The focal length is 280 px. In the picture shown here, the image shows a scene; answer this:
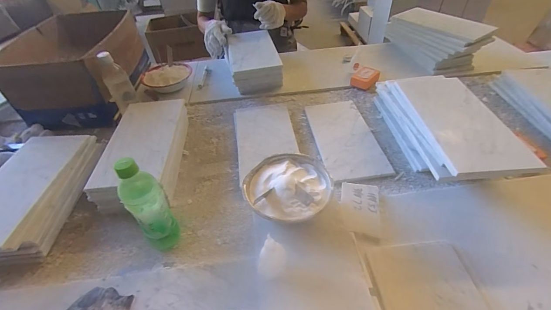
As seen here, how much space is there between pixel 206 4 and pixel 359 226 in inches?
42.05

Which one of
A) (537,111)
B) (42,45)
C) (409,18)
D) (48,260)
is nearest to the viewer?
(48,260)

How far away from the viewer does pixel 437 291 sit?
44.7 centimetres

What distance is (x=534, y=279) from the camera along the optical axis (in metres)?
0.458

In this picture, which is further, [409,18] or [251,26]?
[251,26]

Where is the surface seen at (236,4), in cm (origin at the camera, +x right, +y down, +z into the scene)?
(-15.7, -60.2, 111.2)

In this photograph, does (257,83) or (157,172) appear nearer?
(157,172)

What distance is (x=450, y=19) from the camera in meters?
0.963

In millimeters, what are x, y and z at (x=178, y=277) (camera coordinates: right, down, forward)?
(-171, 217, 493)

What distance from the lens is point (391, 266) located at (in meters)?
0.477

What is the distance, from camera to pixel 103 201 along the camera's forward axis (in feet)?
1.911

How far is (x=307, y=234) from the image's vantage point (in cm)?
44.0

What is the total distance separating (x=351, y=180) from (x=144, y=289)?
457 millimetres

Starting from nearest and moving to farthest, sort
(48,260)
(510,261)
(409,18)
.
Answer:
(510,261)
(48,260)
(409,18)

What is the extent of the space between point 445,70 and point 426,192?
57.5cm

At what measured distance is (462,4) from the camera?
2239 millimetres

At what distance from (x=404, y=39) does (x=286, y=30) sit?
0.489m

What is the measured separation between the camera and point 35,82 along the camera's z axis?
0.698 m

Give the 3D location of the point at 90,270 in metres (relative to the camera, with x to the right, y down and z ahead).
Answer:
(-0.341, 0.214, 0.515)

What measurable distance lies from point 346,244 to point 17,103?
0.918 metres

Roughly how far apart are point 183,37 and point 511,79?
1741 millimetres

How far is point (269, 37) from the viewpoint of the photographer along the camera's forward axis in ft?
3.224

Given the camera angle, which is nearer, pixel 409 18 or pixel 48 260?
pixel 48 260
